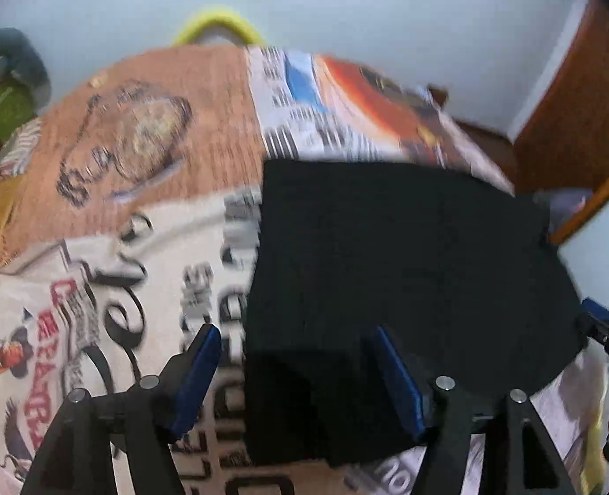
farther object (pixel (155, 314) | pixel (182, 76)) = pixel (182, 76)
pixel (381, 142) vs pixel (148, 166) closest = pixel (148, 166)
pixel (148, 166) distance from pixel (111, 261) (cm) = 13.1
